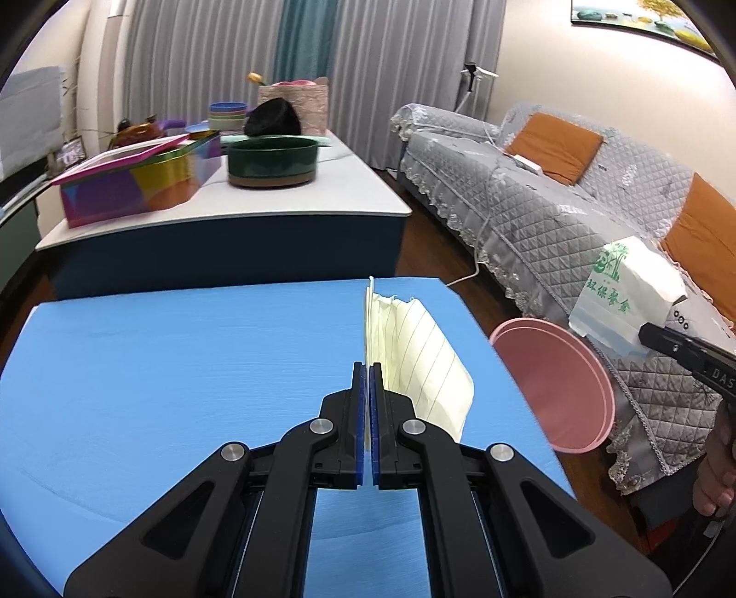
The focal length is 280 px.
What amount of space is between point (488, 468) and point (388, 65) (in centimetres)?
229.6

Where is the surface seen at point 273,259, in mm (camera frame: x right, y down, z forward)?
(-118, -51, 334)

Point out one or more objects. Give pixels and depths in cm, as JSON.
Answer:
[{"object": "blue table", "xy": [183, 368], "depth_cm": 23.6}]

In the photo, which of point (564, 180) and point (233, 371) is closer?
point (233, 371)

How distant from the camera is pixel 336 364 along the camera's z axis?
276 mm

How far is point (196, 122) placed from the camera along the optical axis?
4.760 ft

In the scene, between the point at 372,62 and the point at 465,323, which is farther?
the point at 372,62

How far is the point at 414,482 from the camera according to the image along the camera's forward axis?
6.5cm

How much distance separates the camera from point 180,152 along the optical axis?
0.866ft

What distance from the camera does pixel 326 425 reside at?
7.8 cm

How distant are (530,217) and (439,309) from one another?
58.6 centimetres

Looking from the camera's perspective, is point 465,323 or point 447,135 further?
point 447,135

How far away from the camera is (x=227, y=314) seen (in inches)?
11.93

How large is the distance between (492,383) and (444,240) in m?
1.071

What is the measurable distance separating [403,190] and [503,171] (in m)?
0.982

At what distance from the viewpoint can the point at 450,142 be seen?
3.975 feet

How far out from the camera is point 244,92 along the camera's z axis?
143.3cm

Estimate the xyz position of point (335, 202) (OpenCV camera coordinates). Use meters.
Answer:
(-0.042, -0.122, 0.337)
